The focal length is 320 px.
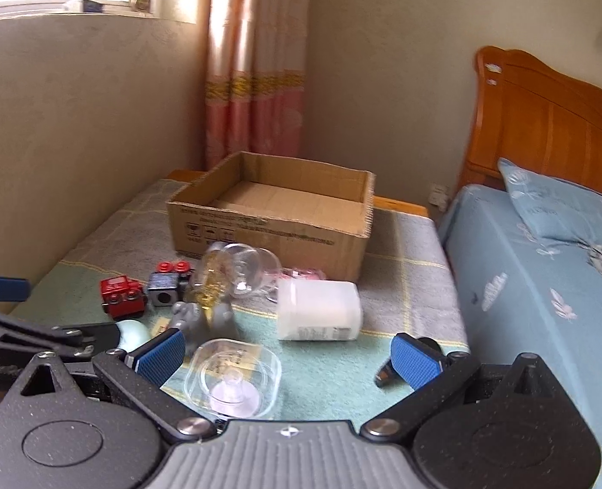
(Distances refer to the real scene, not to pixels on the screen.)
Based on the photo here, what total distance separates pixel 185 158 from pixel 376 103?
890 mm

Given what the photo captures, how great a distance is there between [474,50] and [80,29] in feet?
4.575

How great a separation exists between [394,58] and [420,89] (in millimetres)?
169

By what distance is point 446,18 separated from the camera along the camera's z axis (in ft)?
3.276

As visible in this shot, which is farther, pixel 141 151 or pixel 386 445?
pixel 141 151

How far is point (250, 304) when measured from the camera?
1.172 ft

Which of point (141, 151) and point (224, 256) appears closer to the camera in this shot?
point (224, 256)

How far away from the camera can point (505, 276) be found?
0.746m

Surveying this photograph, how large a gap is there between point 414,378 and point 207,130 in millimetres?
783

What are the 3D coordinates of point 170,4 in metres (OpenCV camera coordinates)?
(-0.320, -0.616, 0.595)

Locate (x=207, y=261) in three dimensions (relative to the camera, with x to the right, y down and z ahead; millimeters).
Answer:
(-107, 19, 357)

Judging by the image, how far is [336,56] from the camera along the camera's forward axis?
1.189 meters

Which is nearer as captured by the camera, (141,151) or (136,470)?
(136,470)

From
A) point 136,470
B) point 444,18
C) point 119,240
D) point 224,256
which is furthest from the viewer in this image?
point 444,18

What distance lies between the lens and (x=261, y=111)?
0.804 m

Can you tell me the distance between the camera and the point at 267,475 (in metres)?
0.042

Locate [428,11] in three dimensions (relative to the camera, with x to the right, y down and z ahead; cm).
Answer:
(54.6, -98.3, 100.5)

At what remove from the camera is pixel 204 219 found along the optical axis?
378mm

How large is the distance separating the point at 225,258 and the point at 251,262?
2.5cm

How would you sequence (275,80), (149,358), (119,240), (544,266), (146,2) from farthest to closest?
1. (275,80)
2. (544,266)
3. (146,2)
4. (119,240)
5. (149,358)

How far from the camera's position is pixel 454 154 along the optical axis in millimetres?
1303

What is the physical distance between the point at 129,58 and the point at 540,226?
1.207 m

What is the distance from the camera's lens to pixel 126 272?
1.225 feet
